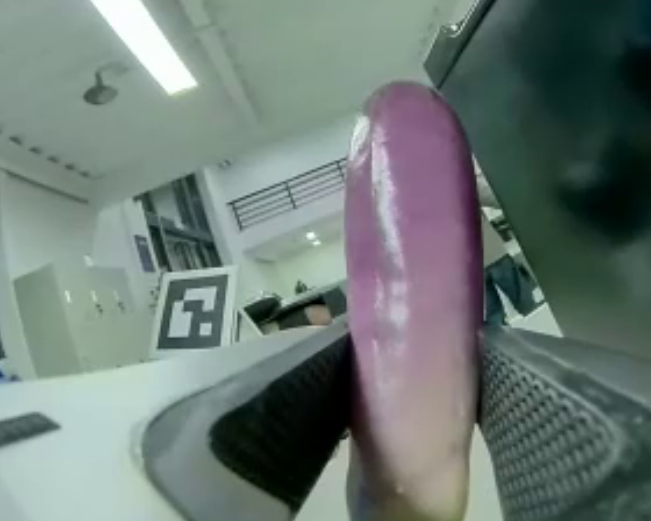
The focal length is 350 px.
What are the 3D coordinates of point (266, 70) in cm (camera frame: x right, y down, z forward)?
(-57.2, -156.6, 274.6)

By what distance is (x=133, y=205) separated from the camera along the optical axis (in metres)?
4.621

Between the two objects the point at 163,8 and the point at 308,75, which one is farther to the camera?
the point at 308,75

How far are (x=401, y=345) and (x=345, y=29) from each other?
3028 millimetres

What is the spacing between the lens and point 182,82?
6.542 ft

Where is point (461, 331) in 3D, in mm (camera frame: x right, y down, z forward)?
(39, 23, 102)

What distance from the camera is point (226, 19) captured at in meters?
2.017

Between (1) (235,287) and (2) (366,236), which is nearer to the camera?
(2) (366,236)

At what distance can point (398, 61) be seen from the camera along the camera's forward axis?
325.2 centimetres

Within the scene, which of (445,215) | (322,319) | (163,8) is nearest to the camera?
(445,215)

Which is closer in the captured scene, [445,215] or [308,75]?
[445,215]

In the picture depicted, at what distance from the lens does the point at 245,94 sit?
9.593 ft

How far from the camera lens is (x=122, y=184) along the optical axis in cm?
356.9

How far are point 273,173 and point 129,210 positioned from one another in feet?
13.384

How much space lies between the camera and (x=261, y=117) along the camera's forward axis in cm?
344.4

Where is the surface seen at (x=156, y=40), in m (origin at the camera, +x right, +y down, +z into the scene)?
(-0.939, -1.055, 1.571)

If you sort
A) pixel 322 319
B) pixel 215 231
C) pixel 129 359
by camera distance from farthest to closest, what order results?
1. pixel 215 231
2. pixel 129 359
3. pixel 322 319

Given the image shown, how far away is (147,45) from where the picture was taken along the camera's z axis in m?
1.582

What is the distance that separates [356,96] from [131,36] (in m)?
2.544

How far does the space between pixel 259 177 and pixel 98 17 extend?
21.103ft

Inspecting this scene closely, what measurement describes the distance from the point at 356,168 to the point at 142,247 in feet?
16.609

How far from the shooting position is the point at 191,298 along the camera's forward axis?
260mm

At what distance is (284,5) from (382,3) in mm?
819
